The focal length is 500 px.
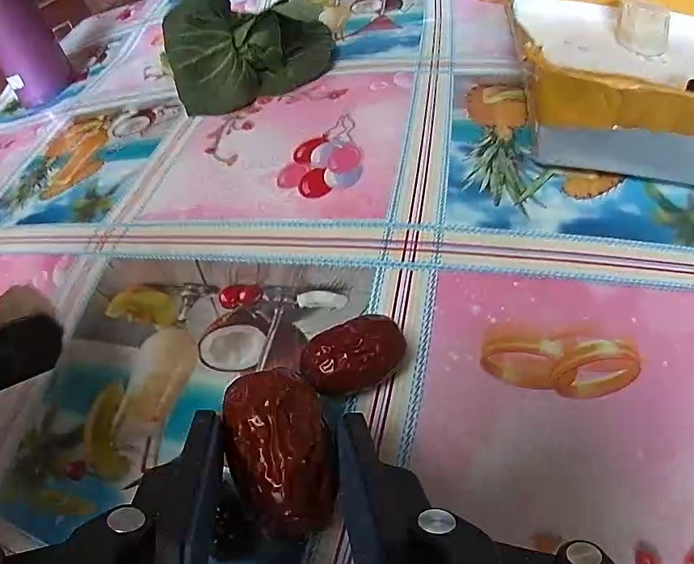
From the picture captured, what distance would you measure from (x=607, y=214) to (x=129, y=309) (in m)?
0.197

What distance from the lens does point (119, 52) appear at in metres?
0.403

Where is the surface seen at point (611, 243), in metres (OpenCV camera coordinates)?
(0.101, -0.015, 0.168)

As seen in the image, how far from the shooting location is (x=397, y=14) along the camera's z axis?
32.7 centimetres

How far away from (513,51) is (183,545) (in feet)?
0.985

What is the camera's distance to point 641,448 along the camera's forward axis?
0.122 metres

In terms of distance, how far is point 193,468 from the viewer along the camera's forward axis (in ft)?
0.294

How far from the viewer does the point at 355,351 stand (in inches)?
5.50

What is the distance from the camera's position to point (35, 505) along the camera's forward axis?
138mm

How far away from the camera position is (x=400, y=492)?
0.087m

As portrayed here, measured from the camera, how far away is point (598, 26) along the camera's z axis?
271 millimetres

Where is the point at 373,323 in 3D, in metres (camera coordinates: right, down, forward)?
(0.008, 0.012, 0.144)

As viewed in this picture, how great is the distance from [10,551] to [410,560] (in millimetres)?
148

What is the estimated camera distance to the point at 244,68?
0.273m

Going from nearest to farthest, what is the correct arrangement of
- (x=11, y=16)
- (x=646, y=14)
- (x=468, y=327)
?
(x=468, y=327)
(x=646, y=14)
(x=11, y=16)

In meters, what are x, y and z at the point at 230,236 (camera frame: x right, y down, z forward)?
(-0.049, -0.019, 0.204)

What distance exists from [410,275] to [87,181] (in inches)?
8.04

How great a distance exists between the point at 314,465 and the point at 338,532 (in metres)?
0.030

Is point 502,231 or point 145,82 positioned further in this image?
point 145,82

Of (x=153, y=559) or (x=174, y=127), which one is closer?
(x=153, y=559)

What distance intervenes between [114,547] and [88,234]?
0.200m

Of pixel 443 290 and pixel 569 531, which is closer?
pixel 569 531

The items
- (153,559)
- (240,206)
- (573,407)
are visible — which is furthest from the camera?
(240,206)
